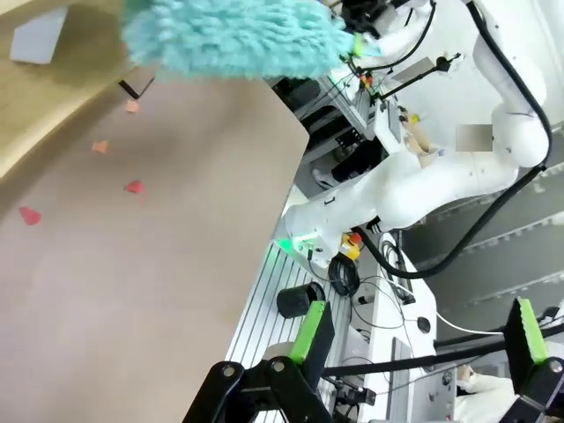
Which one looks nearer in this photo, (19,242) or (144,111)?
(19,242)

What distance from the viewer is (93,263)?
34.5cm

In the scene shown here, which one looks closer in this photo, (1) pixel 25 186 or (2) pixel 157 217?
(1) pixel 25 186

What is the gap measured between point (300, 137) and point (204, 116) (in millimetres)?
379

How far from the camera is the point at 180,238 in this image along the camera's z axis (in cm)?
46.5

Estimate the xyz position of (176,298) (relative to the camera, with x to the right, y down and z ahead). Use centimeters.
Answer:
(-16.1, 10.1, 43.1)

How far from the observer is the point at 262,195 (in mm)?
658

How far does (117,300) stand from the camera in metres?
0.358

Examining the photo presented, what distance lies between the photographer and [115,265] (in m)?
0.368

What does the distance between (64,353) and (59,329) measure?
2.9 cm

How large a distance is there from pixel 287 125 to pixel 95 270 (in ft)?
2.126

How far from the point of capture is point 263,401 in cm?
9.3

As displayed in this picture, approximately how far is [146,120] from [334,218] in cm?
51.0

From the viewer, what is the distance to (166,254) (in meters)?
0.438

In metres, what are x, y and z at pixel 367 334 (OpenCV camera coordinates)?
(0.258, 0.347, 0.975)

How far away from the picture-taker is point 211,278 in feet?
1.617

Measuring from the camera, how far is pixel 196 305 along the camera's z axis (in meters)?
0.454

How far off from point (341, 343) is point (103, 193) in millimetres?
806

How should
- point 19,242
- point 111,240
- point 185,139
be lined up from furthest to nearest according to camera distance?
point 185,139 → point 111,240 → point 19,242

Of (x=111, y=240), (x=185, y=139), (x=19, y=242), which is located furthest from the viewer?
(x=185, y=139)

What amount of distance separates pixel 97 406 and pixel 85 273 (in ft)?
0.539

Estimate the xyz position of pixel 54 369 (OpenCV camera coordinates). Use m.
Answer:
(-0.262, 0.159, 0.262)

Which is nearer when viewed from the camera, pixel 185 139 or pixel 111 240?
pixel 111 240
